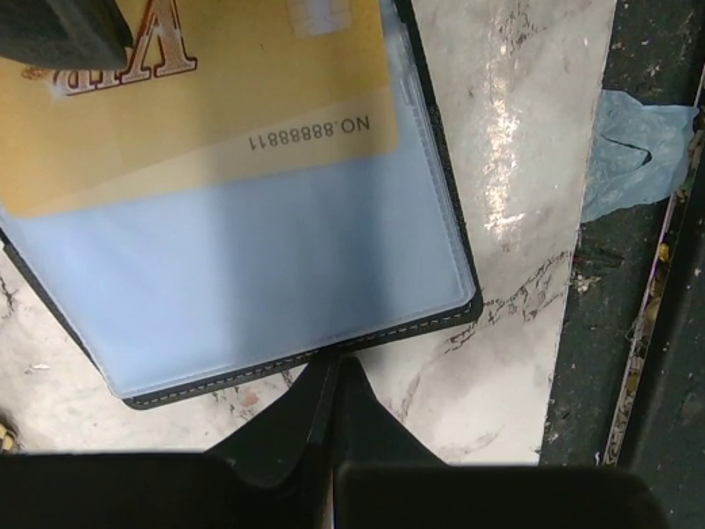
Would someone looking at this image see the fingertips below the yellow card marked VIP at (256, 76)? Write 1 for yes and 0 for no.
1
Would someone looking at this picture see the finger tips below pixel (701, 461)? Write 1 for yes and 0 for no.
0
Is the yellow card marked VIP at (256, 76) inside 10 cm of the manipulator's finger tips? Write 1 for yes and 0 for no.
1
